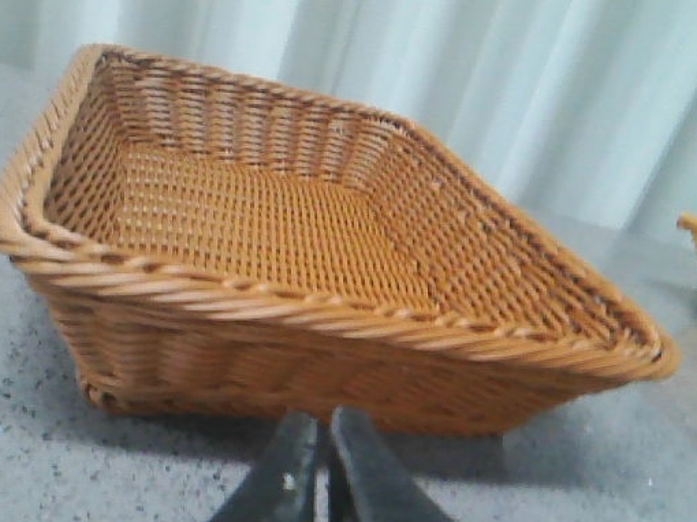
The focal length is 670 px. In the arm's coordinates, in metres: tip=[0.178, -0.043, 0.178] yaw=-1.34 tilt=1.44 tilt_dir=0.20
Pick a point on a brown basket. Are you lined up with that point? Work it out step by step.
Brown basket: pixel (243, 245)
Where the gripper would land if lowered straight down: below the image
Error right in the image ≈ -0.019 m
Error up in the image ≈ 0.238 m
Image right, in the arm's axes = (cos(yaw), sin(yaw)) = (cos(-1.34), sin(-1.34)) = (0.229, -0.973)
Image up, in the arm's axes = (-sin(yaw), cos(yaw)) = (0.973, 0.229)
Move = error right · image right + error up · image up = -0.019 · (0.229, -0.973) + 0.238 · (0.973, 0.229) = (0.227, 0.073) m
Target = tip + move = (0.178, -0.043) + (0.227, 0.073) = (0.405, 0.030) m
Length of the move = √(0.227² + 0.073²) = 0.238 m
Lined up (within 0.02 m)? 0.238 ≥ 0.02, so no
